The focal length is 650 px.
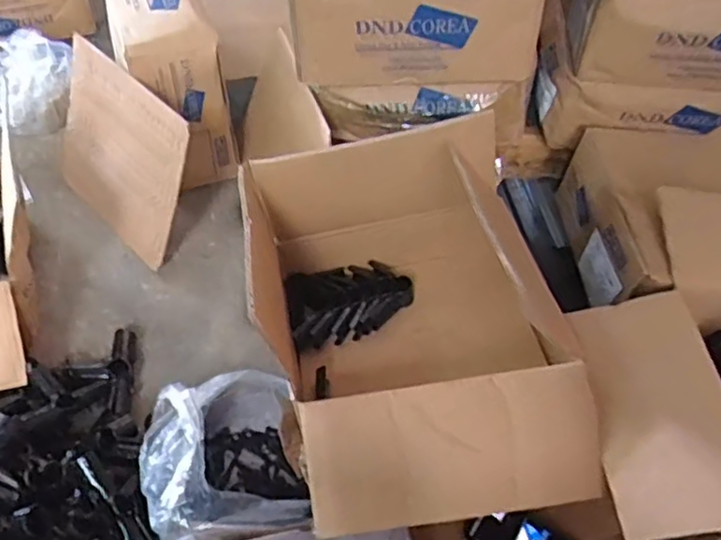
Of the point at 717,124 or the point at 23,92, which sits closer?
the point at 717,124

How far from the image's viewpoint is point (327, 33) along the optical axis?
0.855 metres

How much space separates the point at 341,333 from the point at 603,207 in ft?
1.307

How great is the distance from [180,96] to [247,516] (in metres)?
0.633

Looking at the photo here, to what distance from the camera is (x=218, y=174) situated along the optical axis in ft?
3.707

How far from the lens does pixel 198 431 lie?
71.1 cm

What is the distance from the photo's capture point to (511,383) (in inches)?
27.43

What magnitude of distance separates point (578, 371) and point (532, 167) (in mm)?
495

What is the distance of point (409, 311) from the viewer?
903 millimetres

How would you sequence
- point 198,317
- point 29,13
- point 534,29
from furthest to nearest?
1. point 29,13
2. point 198,317
3. point 534,29

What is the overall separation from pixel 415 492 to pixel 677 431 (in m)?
0.275

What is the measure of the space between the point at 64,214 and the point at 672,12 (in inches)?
40.18

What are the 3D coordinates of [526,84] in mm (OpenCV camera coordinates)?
(244, -274, 960)

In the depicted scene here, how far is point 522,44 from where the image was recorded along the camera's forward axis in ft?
2.889

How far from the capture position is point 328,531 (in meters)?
0.660

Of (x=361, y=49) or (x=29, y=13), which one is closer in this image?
(x=361, y=49)

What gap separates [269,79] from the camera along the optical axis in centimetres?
112.3

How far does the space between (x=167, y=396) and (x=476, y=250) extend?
16.42 inches

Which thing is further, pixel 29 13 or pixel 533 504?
pixel 29 13

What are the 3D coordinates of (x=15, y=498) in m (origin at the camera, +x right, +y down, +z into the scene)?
(-0.363, 0.240, 0.679)

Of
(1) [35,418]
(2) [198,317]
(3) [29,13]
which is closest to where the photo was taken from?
(1) [35,418]

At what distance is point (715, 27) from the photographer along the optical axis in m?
0.895

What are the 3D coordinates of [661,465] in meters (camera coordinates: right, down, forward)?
(0.301, 0.196, 0.660)
